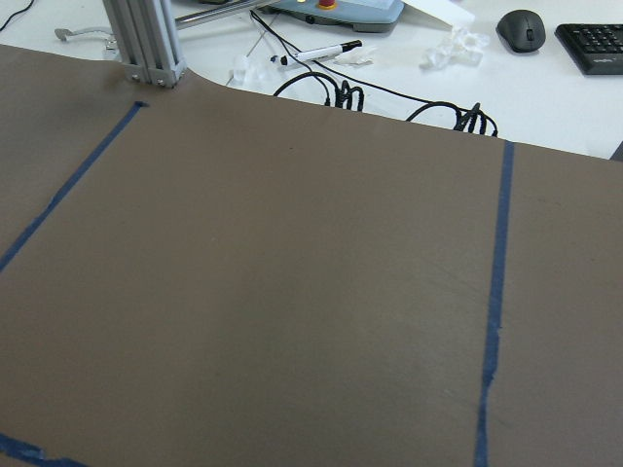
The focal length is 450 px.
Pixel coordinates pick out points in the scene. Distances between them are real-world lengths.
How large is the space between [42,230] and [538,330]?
1.385 ft

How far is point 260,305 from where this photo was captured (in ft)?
1.163

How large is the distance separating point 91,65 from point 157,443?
18.12 inches

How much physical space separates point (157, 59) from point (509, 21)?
0.607 m

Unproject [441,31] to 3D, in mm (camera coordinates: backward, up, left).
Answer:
(-794, 354, -227)

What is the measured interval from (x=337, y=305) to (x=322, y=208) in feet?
0.328

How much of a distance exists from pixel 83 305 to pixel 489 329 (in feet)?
1.034

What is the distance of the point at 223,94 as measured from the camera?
1.693ft

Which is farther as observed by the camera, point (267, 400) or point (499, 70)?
point (499, 70)

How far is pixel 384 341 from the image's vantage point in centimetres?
33.7

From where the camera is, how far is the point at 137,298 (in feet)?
1.171

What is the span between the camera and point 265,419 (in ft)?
0.990

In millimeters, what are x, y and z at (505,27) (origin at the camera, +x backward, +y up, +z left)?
(-777, 353, -334)

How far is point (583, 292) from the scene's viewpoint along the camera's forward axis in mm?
364

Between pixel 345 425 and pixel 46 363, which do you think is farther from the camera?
pixel 46 363

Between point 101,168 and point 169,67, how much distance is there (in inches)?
5.40

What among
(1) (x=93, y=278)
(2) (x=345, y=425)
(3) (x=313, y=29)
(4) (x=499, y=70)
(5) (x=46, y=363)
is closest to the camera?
(2) (x=345, y=425)

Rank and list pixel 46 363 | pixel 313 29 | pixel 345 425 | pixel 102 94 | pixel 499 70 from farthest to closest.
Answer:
1. pixel 313 29
2. pixel 499 70
3. pixel 102 94
4. pixel 46 363
5. pixel 345 425

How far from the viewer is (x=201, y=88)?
20.43 inches

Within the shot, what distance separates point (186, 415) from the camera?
0.994ft

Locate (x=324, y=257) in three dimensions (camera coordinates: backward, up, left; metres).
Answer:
(-0.383, -0.022, -0.010)

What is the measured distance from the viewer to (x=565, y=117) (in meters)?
0.652
